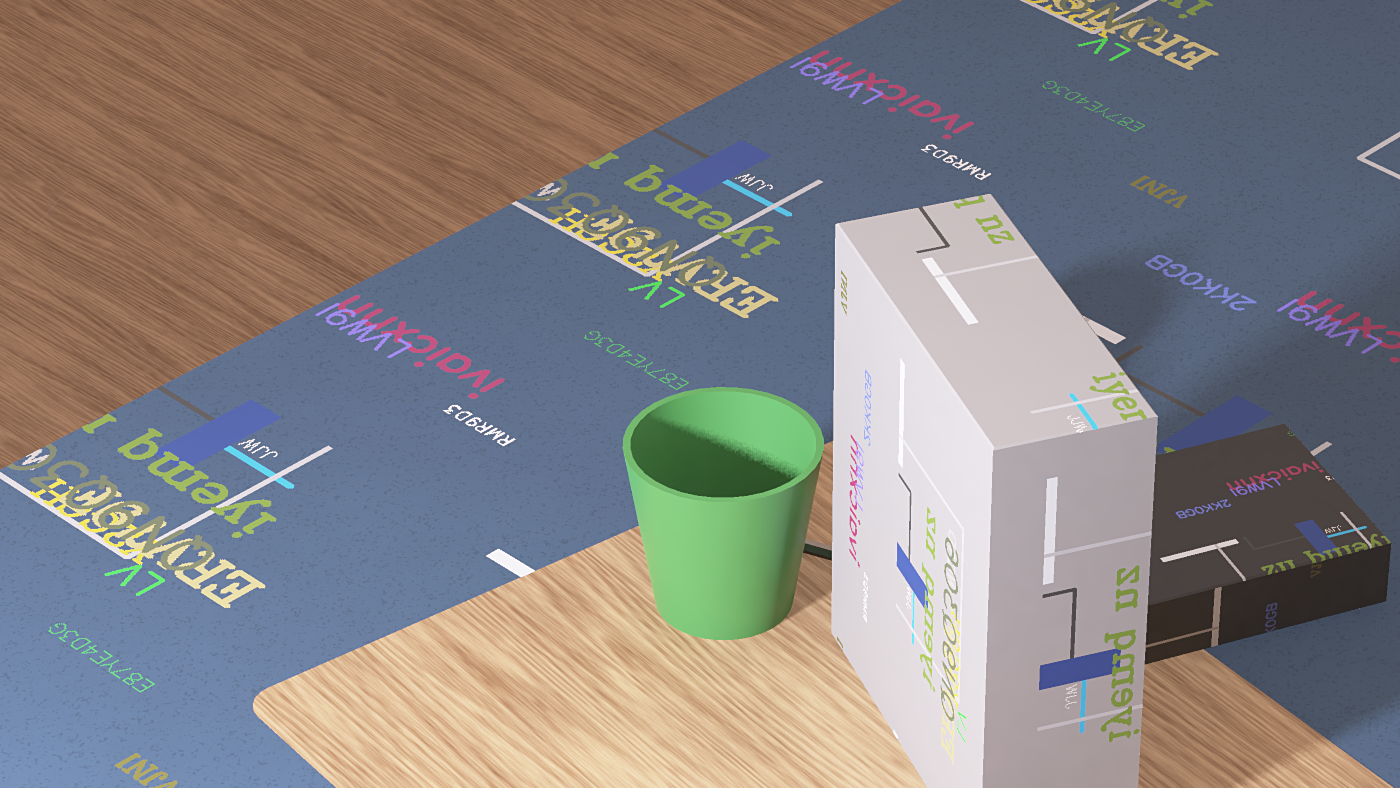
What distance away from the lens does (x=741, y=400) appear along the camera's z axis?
2053mm

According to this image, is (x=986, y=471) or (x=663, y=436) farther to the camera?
(x=663, y=436)

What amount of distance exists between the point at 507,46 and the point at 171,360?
0.464m

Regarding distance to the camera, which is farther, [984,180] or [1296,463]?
[984,180]

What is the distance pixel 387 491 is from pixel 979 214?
0.321 metres

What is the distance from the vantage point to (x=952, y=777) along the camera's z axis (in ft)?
6.331

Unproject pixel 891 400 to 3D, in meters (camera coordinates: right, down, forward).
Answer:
(0.072, 0.002, 1.912)

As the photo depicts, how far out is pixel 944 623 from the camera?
1.903 meters

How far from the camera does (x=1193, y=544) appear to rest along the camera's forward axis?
6.698ft

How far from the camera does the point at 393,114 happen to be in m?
3.689

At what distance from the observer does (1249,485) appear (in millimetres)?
2075

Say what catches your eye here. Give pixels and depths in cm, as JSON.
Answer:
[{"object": "cup", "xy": [723, 506], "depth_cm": 199.1}]

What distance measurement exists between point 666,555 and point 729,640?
0.047 meters

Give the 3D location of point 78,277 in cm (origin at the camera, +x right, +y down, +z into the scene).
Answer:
(-42.6, -8.0, 351.3)

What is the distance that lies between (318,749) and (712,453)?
0.676 ft

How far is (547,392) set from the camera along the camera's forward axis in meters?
2.188

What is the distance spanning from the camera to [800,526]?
2.022 m
